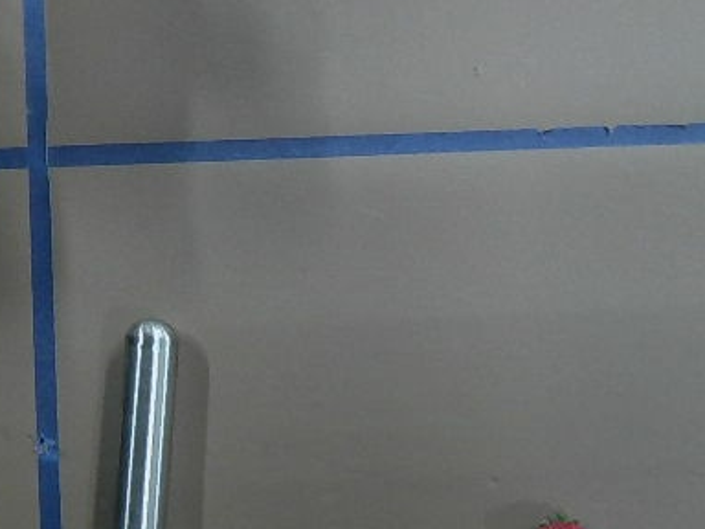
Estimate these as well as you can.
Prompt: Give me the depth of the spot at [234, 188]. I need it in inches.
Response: 15.7 inches

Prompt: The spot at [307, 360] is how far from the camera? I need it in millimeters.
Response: 393 millimeters

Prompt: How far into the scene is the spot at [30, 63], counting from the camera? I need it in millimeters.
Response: 402 millimeters

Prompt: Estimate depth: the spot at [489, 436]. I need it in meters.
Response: 0.390 meters

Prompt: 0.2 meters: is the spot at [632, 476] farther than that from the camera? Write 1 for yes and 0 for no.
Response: 1

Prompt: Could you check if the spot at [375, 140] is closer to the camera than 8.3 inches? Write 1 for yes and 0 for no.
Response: 0

